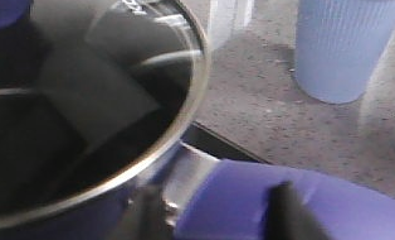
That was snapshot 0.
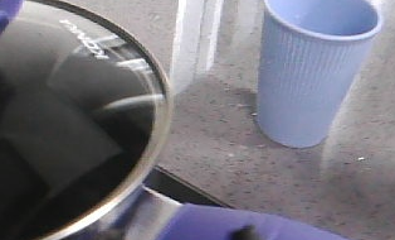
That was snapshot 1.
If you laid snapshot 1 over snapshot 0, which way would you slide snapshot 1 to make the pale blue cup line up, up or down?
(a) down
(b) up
(b) up

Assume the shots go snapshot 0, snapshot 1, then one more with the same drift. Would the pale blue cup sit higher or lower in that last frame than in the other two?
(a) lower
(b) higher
(a) lower

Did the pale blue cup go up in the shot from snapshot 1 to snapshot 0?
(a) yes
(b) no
(a) yes

